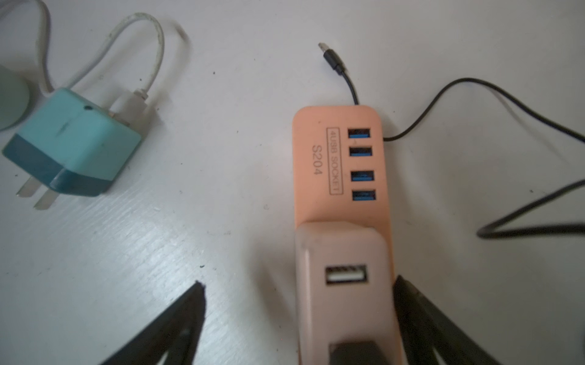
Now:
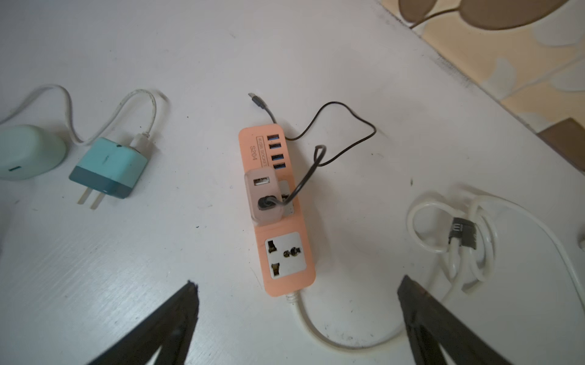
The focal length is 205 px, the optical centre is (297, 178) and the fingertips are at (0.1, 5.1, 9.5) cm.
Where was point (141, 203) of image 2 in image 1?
[122, 208]
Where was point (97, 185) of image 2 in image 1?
[43, 173]
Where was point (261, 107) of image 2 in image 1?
[336, 72]
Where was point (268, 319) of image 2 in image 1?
out of view
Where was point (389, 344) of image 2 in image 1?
out of view
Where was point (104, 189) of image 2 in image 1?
[52, 182]
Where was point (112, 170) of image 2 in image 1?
[70, 150]
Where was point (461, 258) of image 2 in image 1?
out of view
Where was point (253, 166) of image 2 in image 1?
[314, 193]
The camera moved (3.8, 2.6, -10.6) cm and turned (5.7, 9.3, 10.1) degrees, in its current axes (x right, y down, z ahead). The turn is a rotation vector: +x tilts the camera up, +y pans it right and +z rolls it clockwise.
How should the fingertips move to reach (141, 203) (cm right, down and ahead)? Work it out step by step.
Same point in image 1: (122, 208)
Lens distortion: small
Without the rotation = (122, 208) rotated by (-5.7, -9.3, -10.1) degrees = (60, 277)
Parallax in x = 60 − 141 = -81 px
Pixels from centre = 60 − 297 = -237 px
Depth = (focal length × move right − pixels from centre × move ahead) / parallax = (205 × 3.8 − (-237) × (-10.6)) / (-81) = (779 − 2512.2) / (-81) = -1733.2 / (-81) = 21.4 cm
Right of the camera ≈ -16.3 cm
Down from the camera ≈ 2.4 cm
Offset = (right, down, depth) − fingertips = (-16.3, 2.4, 21.4) − (0.1, 5.1, 9.5) = (-16.4, -2.7, 11.9) cm
Would closing now pinch that exact spot? no
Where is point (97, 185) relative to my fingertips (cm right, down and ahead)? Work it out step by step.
Same point in image 1: (43, 173)
Lens distortion: small
Without the rotation = (43, 173) rotated by (-5.7, -9.3, -10.1) degrees = (-63, 256)
Parallax in x = -63 − 97 = -160 px
Pixels from centre = -63 − 297 = -360 px
Depth = (focal length × move right − pixels from centre × move ahead) / parallax = (205 × 3.8 − (-360) × (-10.6)) / (-160) = (779 − 3816) / (-160) = -3037 / (-160) = 19.0 cm
Right of the camera = (x − centre x) × depth / focal length = (97 − 297) × 19.0 / 205 = -18.5 cm
Down from the camera = (y − centre y) × depth / focal length = (185 − 178) × 19.0 / 205 = 0.6 cm
Offset = (right, down, depth) − fingertips = (-18.5, 0.6, 19.0) − (0.1, 5.1, 9.5) = (-18.6, -4.5, 9.5) cm
Would closing now pinch that exact spot? no
